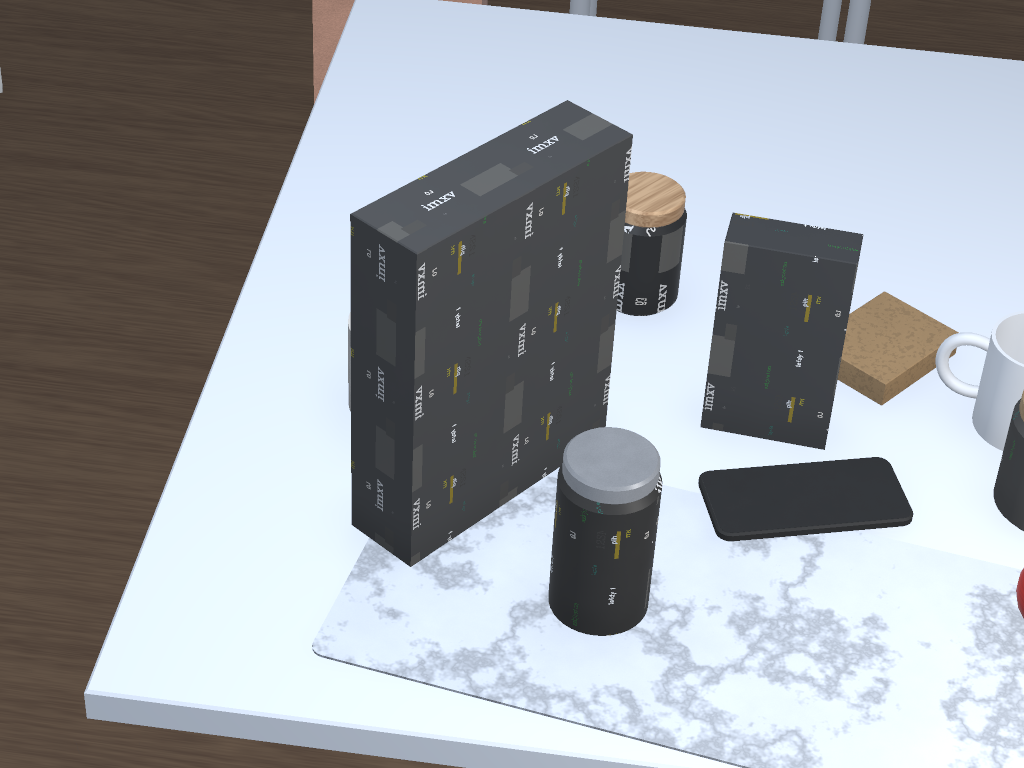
The range from the camera to the mug located at [994, 378] is 5.3 ft.
The estimated depth of the phone located at [804, 499] from the camera is 5.1 ft.
From where the picture was taken, the box located at [483, 325] is about 4.7 ft away.
Along the camera's viewing axis, the point at [576, 467] is 4.5 ft out.
The camera's distance to the point at [849, 464] comes out to 5.2 ft.
The distance between the lens and the point at [728, 517] is 5.0 ft.
